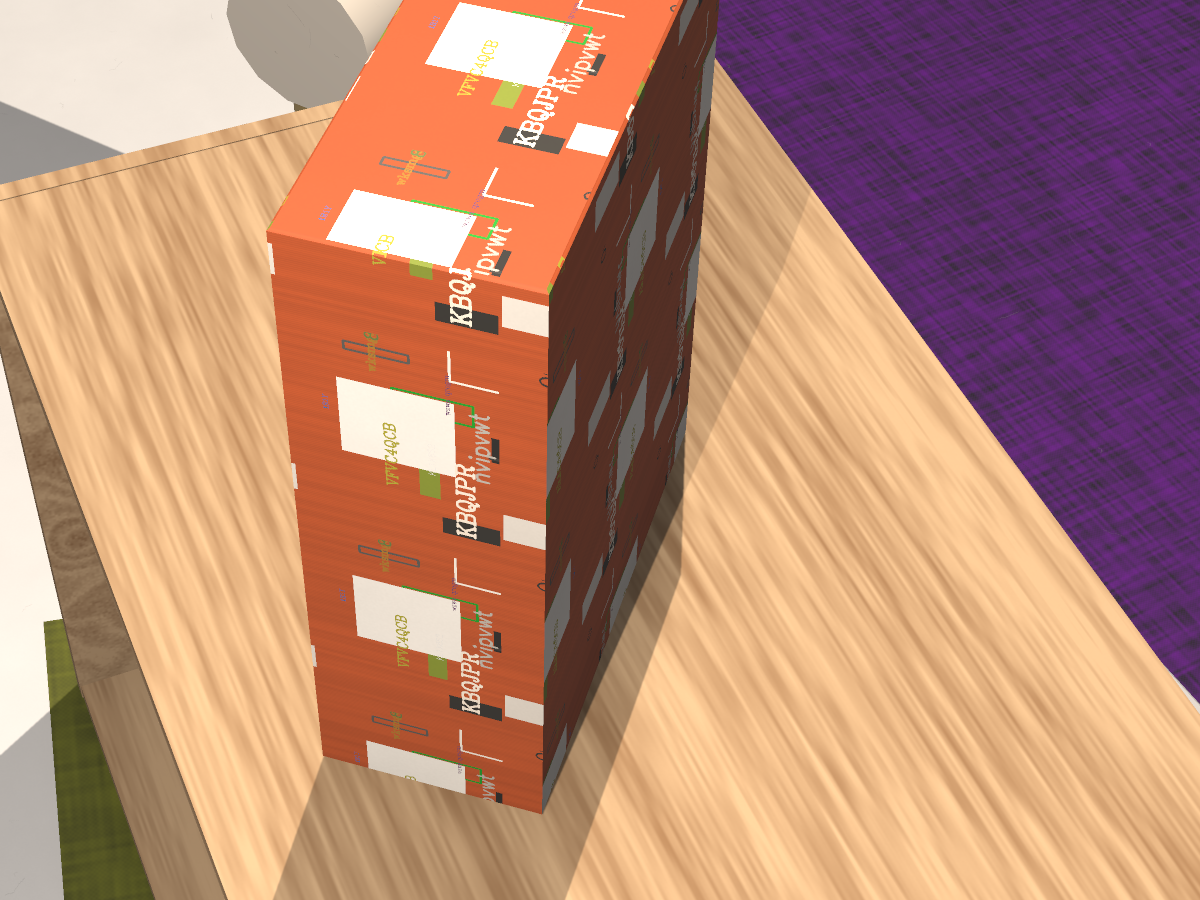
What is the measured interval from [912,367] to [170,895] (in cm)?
39.8

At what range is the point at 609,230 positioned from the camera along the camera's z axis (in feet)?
1.825

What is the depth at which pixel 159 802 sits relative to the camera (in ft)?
3.259

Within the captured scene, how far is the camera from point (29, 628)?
106.6cm

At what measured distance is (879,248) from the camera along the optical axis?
87.54 inches

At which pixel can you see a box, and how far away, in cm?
(489,369), 53.0 cm

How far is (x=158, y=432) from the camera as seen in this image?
2.473ft

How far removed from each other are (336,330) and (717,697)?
0.206m

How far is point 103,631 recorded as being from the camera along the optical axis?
101.4 centimetres

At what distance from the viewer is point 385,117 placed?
0.545 metres

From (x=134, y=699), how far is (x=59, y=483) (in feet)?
0.438

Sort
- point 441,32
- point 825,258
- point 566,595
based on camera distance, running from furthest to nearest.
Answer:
1. point 825,258
2. point 566,595
3. point 441,32

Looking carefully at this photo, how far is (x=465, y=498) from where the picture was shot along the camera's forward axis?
566 mm

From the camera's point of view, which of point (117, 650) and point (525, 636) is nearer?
point (525, 636)

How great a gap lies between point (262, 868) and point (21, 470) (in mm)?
533

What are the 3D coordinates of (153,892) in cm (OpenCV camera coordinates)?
(-18.6, 18.4, 96.4)

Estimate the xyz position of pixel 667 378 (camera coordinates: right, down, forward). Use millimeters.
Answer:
(20, -21, 696)

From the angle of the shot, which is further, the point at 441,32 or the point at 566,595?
the point at 566,595
